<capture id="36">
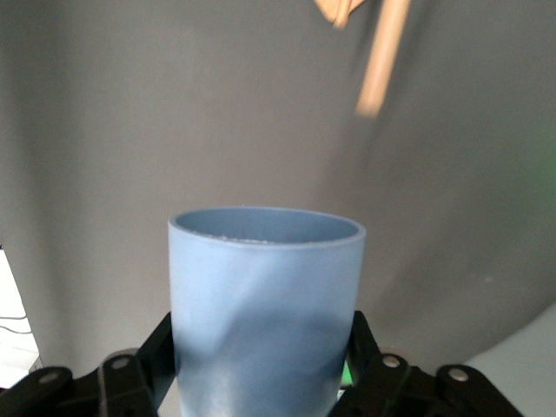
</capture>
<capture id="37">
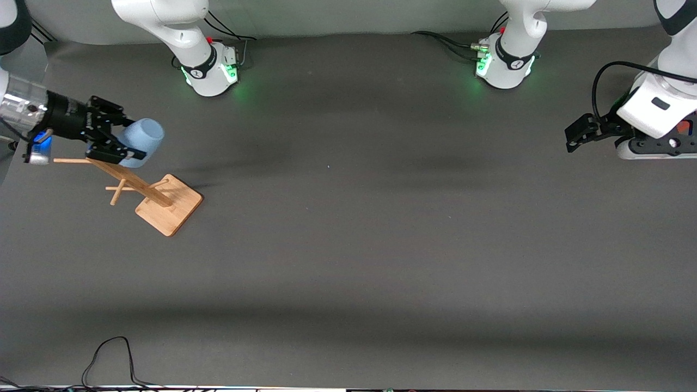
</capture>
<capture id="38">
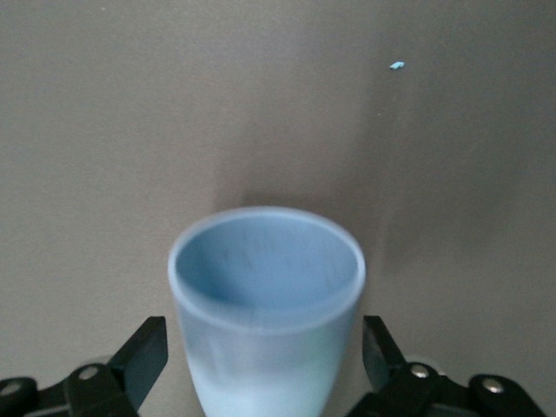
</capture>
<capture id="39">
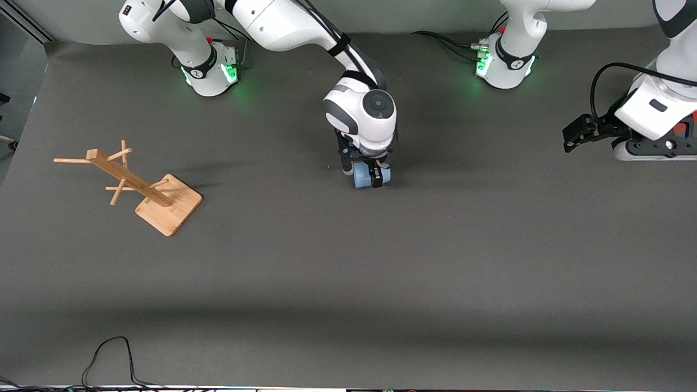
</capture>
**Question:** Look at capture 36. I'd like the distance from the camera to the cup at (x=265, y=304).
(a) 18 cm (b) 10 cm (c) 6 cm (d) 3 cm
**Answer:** b

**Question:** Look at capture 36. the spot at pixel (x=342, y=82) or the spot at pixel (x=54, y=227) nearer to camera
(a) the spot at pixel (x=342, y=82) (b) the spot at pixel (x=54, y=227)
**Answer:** a

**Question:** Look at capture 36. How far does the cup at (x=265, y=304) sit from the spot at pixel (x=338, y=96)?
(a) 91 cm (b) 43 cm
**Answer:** b

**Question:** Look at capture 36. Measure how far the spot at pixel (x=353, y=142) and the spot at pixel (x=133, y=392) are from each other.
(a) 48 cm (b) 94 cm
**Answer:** a

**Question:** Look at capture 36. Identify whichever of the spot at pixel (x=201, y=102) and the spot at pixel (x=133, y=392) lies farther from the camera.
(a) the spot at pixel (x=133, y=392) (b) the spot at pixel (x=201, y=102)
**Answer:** b

